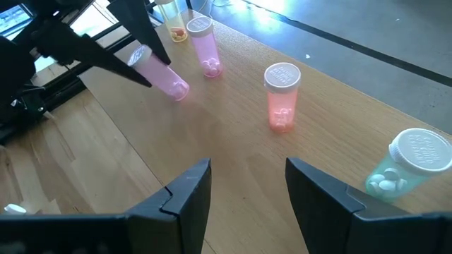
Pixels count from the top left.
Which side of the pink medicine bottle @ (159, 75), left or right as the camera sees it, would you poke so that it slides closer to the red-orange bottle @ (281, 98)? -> left
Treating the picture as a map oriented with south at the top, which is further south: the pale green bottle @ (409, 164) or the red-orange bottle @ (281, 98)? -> the red-orange bottle
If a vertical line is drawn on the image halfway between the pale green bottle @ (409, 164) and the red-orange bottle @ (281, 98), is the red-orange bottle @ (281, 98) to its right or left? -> left
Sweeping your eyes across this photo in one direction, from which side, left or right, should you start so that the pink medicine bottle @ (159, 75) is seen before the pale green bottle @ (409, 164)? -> left
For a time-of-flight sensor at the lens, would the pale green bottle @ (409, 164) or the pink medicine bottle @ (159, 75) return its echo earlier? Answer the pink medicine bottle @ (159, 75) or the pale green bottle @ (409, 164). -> the pale green bottle
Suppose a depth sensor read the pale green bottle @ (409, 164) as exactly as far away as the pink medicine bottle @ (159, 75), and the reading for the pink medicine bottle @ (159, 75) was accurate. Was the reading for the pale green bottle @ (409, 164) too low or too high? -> too high
